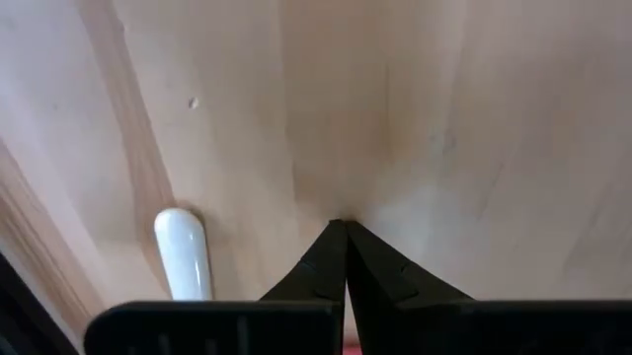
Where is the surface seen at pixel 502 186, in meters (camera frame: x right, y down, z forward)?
(0.051, 0.002, 0.089)

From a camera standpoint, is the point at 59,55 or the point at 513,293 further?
the point at 513,293

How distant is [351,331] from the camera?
0.13 m

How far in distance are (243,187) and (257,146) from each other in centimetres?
1.6

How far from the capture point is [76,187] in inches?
4.35

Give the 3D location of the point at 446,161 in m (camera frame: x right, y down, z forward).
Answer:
(0.035, -0.005, 0.087)

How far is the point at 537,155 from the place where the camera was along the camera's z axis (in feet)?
0.27

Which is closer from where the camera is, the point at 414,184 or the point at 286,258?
the point at 414,184

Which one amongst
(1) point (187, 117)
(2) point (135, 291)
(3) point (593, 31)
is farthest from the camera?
(2) point (135, 291)

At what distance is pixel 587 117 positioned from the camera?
7.6 cm

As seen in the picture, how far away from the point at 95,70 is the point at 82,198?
51mm

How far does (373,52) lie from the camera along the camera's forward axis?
75mm

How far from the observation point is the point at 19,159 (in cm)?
10.7

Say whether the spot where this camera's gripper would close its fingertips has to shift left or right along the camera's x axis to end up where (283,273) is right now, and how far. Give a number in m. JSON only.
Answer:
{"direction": "left", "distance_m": 0.023}

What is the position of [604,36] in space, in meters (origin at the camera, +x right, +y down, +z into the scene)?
(0.061, -0.030, 0.067)

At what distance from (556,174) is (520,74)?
0.03m

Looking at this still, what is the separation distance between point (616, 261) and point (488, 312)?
96mm

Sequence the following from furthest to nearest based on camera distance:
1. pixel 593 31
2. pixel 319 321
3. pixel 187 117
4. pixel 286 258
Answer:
pixel 286 258 → pixel 187 117 → pixel 593 31 → pixel 319 321

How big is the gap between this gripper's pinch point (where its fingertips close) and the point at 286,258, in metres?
0.02

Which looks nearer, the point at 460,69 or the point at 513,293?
the point at 460,69

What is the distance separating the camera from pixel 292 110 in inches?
3.36

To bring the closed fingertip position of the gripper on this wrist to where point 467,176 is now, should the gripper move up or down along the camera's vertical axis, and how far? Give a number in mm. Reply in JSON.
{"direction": "up", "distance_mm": 20}

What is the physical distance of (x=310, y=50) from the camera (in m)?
0.08

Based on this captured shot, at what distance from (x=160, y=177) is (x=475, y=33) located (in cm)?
9.7

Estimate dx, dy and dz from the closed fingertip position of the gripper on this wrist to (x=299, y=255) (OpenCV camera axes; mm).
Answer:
(-17, 8, 4)

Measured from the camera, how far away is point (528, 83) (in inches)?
2.91

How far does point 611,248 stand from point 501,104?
60mm
